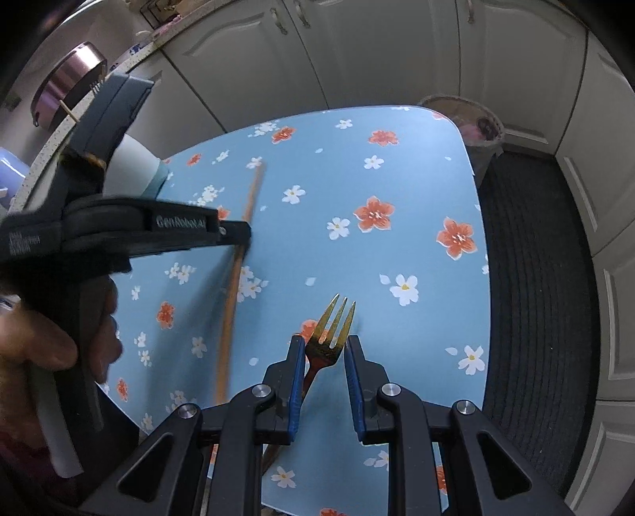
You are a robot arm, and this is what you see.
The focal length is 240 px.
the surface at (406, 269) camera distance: 15.5 centimeters.
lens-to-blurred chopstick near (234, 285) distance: 19.0 centimeters.
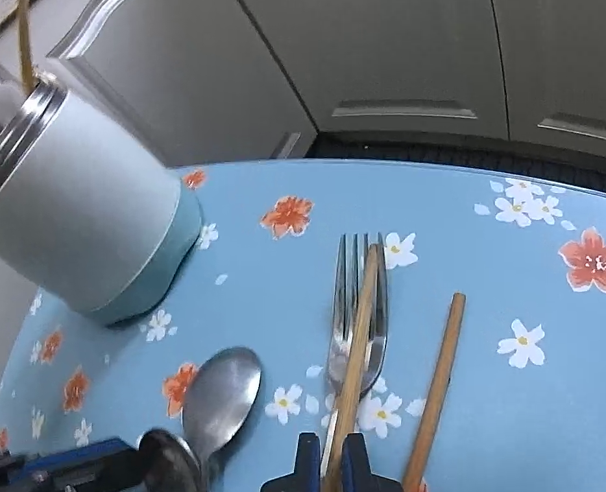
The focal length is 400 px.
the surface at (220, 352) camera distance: 17.5 centimeters.
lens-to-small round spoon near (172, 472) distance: 14.1 centimeters.
